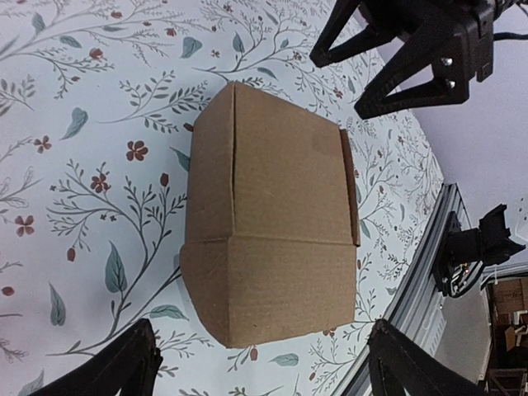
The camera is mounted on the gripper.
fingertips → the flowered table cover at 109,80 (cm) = 20.3
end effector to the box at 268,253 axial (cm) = 6.1
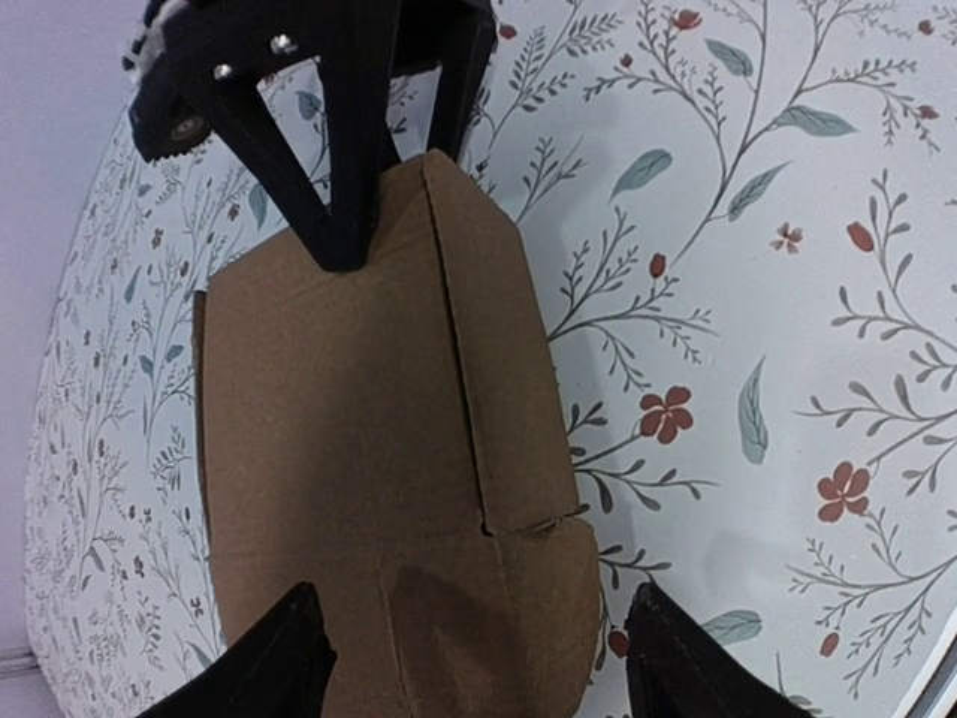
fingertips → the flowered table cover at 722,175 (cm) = 15.1
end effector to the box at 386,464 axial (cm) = 3.5
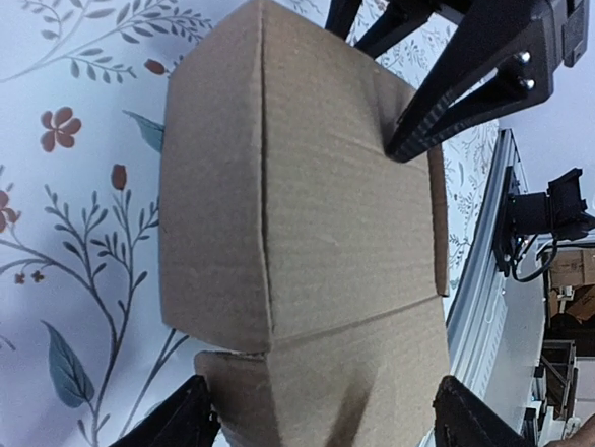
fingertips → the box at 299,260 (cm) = 4.3
